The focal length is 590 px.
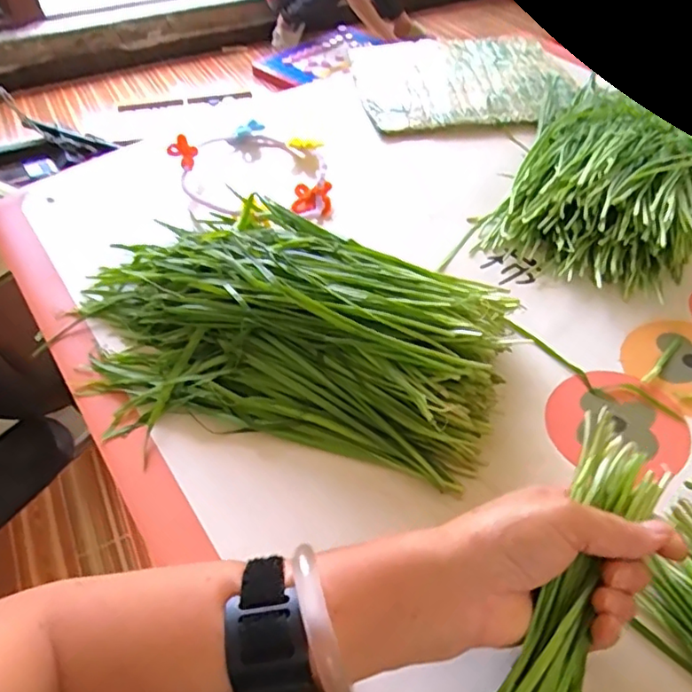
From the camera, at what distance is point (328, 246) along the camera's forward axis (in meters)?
0.442

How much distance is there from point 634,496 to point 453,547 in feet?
0.384

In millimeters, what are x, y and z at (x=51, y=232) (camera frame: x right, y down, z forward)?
(-314, -120, 629)

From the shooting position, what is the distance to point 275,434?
416 mm

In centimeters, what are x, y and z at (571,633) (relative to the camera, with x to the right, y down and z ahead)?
(10.9, 13.9, 28.6)

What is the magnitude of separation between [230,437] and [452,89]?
560 millimetres

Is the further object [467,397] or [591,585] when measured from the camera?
[467,397]

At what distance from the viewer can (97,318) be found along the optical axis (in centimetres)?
49.5

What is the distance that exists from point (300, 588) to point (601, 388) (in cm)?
28.3

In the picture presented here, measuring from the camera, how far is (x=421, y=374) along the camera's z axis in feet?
1.272

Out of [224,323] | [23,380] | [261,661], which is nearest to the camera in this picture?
[261,661]

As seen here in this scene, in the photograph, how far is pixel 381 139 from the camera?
697mm

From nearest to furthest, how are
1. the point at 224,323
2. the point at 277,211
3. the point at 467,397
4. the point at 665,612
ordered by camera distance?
1. the point at 665,612
2. the point at 467,397
3. the point at 224,323
4. the point at 277,211

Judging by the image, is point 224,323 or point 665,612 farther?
point 224,323

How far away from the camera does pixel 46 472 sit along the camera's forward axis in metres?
0.996

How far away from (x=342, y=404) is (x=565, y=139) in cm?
40.8

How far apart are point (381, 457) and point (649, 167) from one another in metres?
0.395

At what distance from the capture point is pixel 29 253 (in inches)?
23.75

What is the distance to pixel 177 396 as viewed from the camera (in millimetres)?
429

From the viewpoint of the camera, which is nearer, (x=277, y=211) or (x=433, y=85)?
(x=277, y=211)

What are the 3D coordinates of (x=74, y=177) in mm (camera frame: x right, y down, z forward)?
(-290, -179, 630)

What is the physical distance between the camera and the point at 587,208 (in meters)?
0.530

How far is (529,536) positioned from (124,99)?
2552 mm
